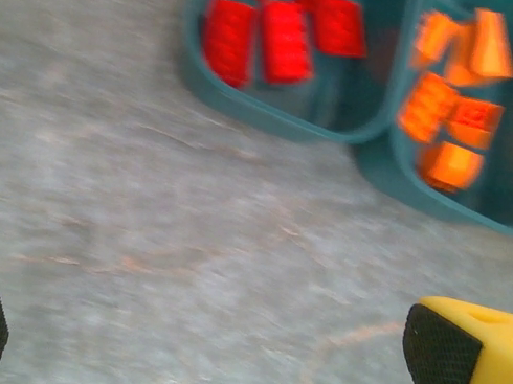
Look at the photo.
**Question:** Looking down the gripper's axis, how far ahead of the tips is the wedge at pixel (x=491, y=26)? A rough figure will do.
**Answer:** 0.33 metres

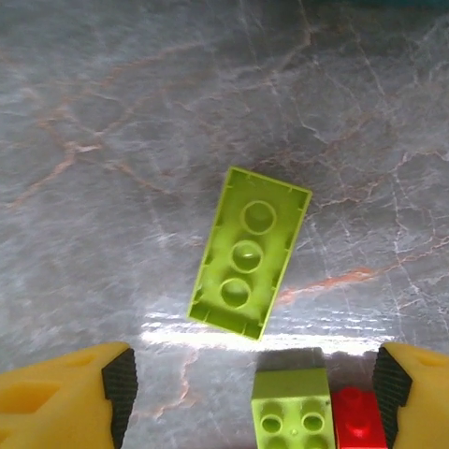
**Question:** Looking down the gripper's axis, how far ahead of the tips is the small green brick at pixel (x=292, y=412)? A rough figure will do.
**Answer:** 0.03 metres

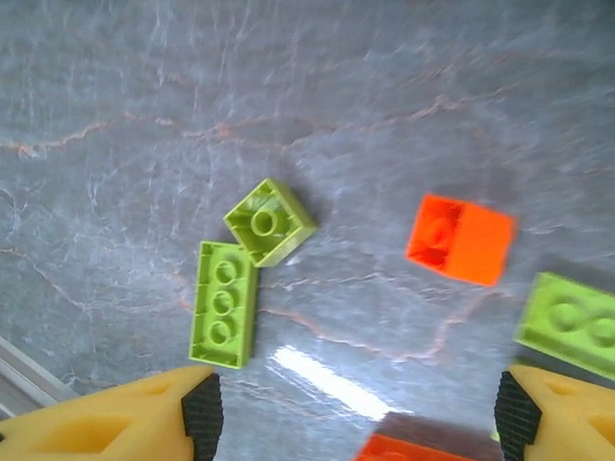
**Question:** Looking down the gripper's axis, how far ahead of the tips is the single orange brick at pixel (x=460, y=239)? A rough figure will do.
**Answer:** 0.09 metres

